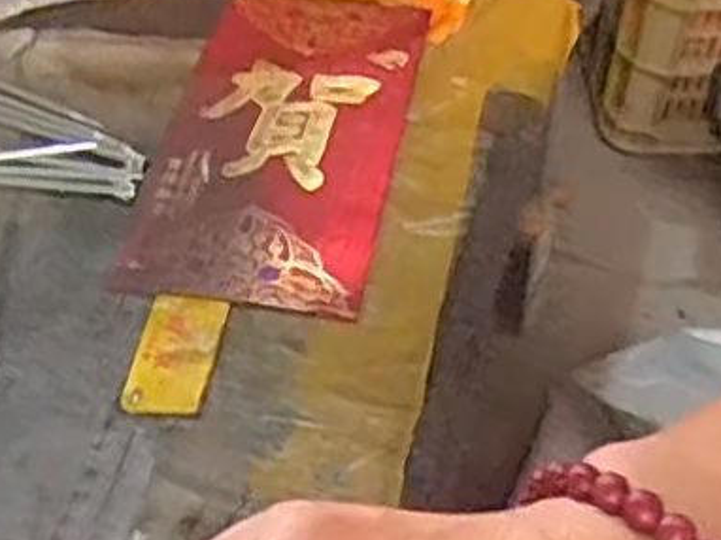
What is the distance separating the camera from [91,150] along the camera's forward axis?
16.87 inches

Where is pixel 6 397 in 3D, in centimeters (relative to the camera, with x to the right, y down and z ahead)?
(-10.9, 3.9, 35.6)

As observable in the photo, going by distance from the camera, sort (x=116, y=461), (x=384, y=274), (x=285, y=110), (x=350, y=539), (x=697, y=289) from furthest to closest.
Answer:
(x=697, y=289) > (x=285, y=110) > (x=384, y=274) > (x=116, y=461) > (x=350, y=539)

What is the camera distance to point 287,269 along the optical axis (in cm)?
38.4

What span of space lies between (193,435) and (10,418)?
57 millimetres

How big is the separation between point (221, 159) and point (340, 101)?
53 mm

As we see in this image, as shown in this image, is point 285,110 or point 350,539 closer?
point 350,539

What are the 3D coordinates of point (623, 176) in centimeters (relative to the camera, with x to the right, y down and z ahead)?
(28.6, -10.2, 126.7)

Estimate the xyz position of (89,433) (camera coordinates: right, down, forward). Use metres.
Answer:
(-0.081, 0.049, 0.346)

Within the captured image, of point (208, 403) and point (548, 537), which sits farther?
point (208, 403)

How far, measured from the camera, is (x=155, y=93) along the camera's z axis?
454 mm

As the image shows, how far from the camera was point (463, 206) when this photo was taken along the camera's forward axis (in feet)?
1.327

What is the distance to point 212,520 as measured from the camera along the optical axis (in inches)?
12.74

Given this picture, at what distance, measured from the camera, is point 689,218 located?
48.87 inches

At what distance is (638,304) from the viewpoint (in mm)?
1154

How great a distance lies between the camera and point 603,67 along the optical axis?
48.73 inches

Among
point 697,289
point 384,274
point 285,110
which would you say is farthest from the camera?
point 697,289

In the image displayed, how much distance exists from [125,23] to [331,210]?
154mm

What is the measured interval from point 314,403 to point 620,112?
3.254ft

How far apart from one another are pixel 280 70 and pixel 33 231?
117 mm

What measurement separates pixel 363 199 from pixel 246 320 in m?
0.066

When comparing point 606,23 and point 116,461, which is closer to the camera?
point 116,461

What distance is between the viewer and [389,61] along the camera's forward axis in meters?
0.458
